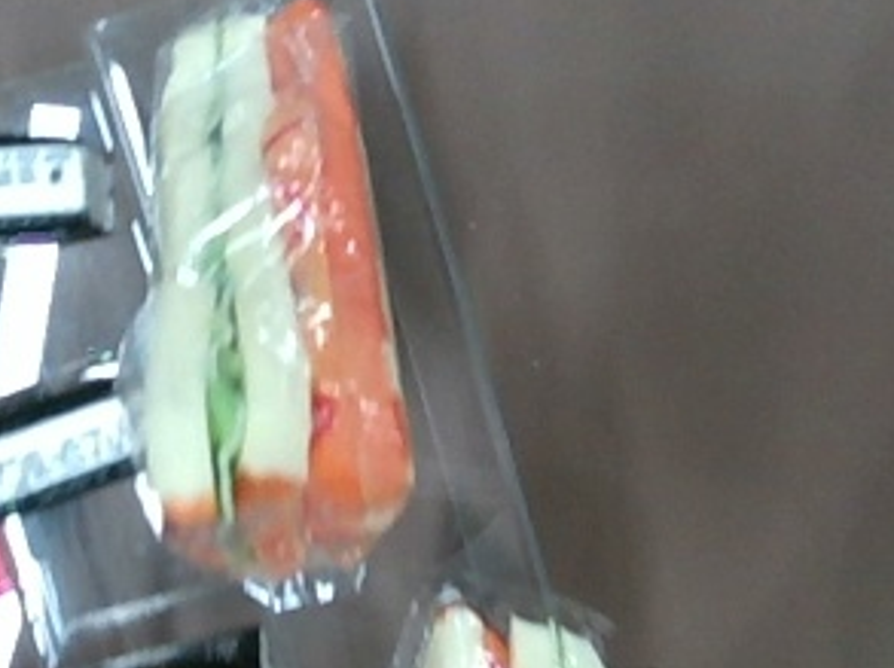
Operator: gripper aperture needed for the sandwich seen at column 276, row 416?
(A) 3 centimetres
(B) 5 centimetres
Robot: (B) 5 centimetres
